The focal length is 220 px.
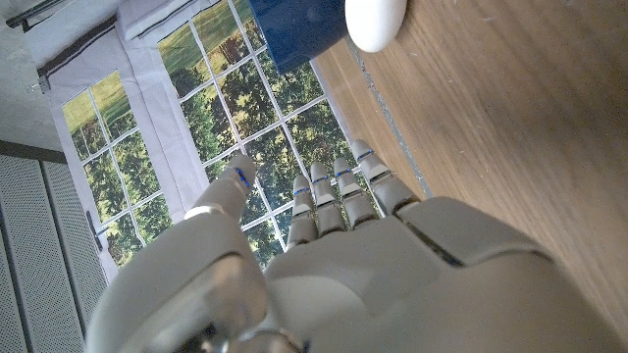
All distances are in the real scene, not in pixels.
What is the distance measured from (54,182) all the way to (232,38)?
1334 millimetres

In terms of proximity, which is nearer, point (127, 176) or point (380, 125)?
point (380, 125)

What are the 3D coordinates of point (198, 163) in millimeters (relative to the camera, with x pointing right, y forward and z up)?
(-314, 625, 48)

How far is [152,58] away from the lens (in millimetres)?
665

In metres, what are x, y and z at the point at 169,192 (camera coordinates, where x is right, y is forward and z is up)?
(-0.405, 0.636, -0.030)

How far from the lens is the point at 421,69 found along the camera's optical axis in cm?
18.3

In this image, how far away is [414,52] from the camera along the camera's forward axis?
0.599 feet

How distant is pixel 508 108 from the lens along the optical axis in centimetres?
12.5

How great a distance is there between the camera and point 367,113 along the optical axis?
14.01 inches

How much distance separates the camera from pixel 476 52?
0.424ft

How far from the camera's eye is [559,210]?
12.1cm

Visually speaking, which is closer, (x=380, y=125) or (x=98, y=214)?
(x=380, y=125)

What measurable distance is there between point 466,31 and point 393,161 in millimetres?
215

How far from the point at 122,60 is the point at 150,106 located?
6.85 inches

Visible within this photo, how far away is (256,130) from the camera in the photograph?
60.1cm

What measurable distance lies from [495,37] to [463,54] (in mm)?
22

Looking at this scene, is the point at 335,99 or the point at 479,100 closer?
the point at 479,100

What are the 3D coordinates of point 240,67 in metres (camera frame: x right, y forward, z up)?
(-0.192, 0.619, 0.296)

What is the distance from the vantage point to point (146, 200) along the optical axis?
64.8 centimetres

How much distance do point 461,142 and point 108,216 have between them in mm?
889

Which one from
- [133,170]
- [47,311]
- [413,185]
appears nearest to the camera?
[413,185]

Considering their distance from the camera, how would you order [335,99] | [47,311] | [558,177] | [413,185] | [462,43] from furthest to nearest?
[47,311] > [335,99] > [413,185] > [462,43] > [558,177]

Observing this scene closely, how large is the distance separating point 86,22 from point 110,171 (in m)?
0.454
